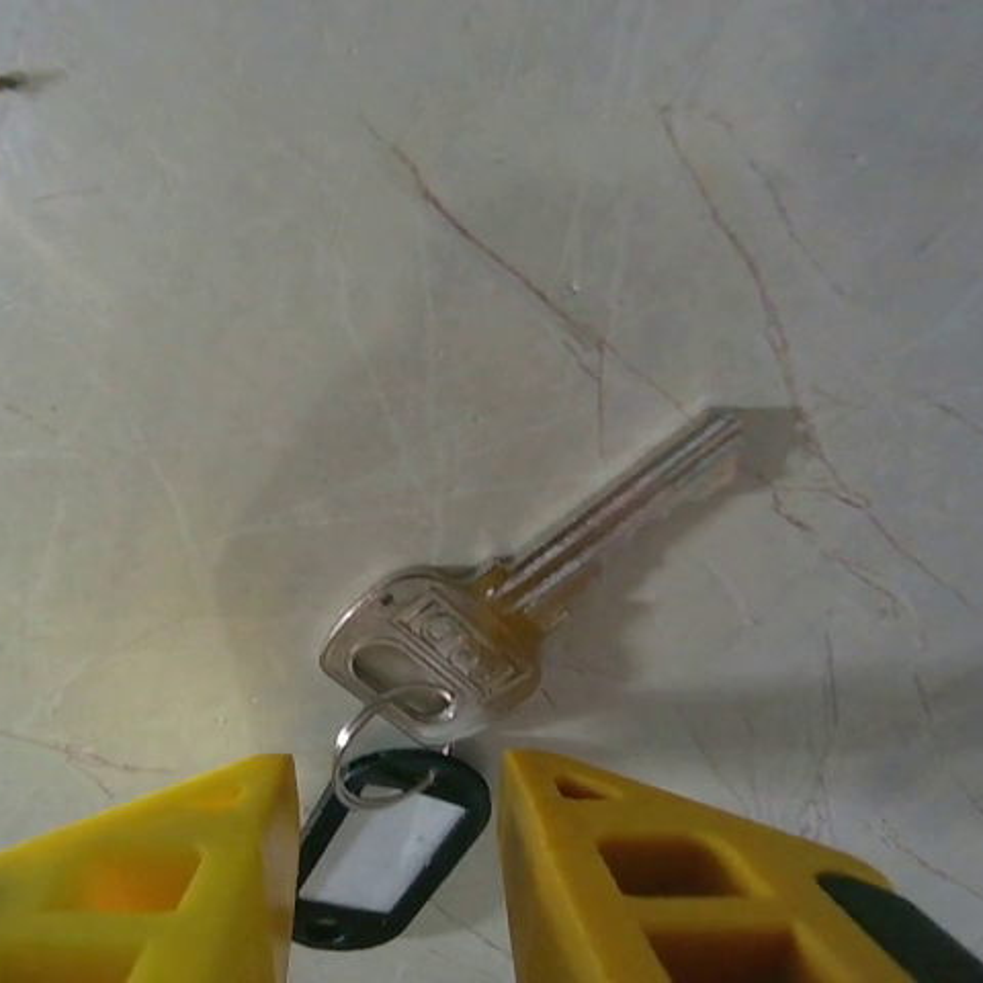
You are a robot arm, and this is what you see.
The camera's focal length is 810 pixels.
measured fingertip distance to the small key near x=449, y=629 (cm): 2
